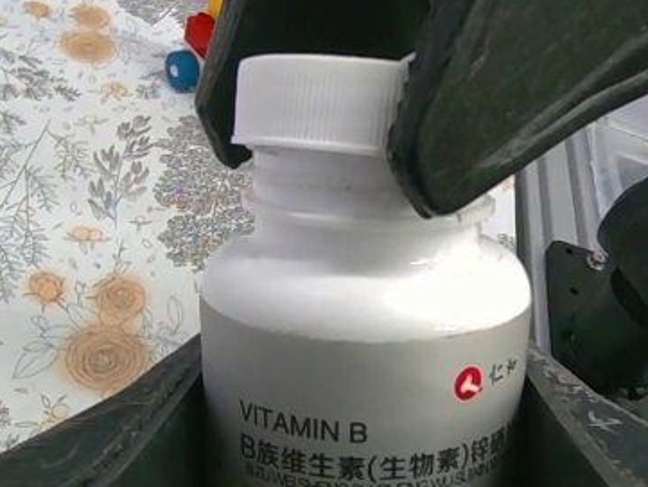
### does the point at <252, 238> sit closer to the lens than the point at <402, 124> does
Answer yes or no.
No

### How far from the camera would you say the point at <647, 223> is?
404 mm

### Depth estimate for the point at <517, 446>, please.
119 mm

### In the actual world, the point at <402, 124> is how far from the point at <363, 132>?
7 mm

